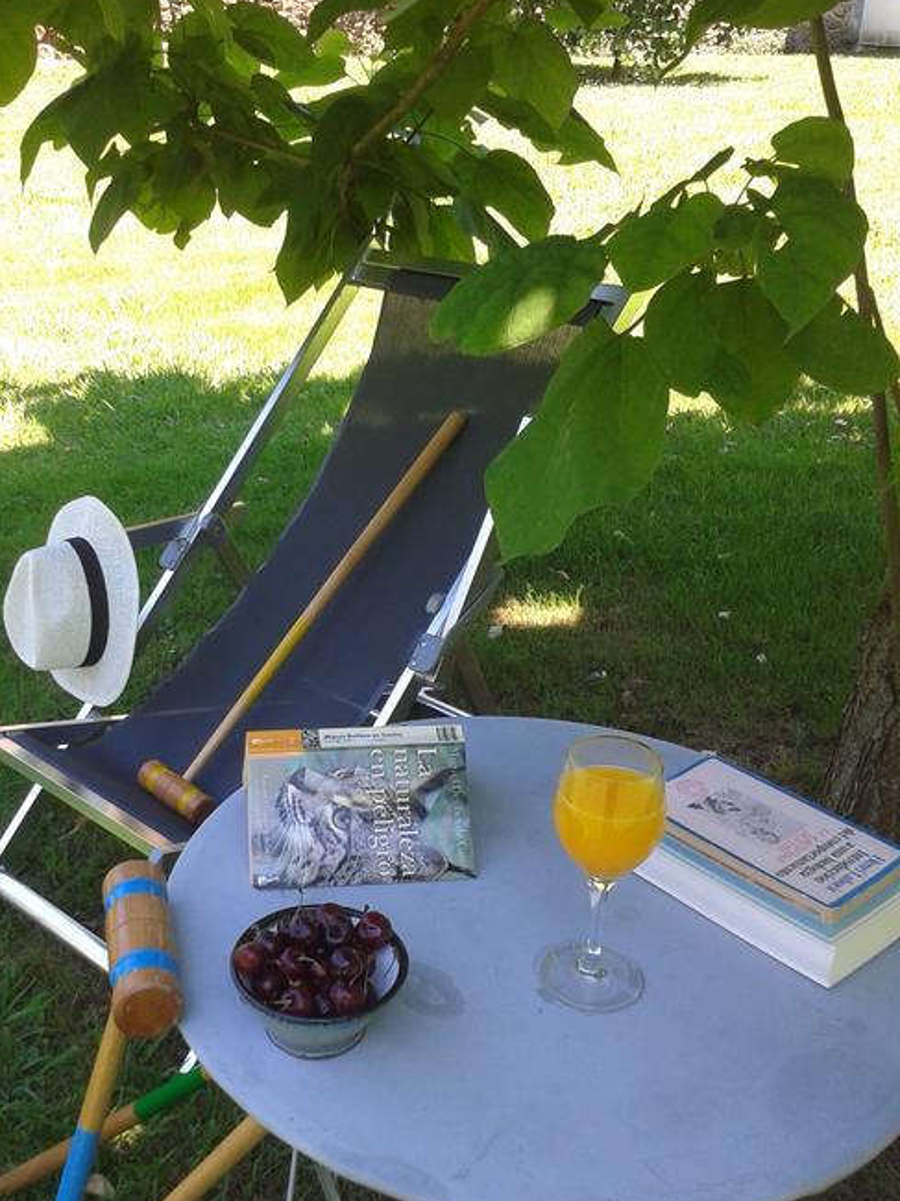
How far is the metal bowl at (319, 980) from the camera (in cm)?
129.8
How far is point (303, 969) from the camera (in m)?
1.294
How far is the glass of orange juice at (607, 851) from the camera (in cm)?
138.9
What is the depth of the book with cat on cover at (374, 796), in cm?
164.6
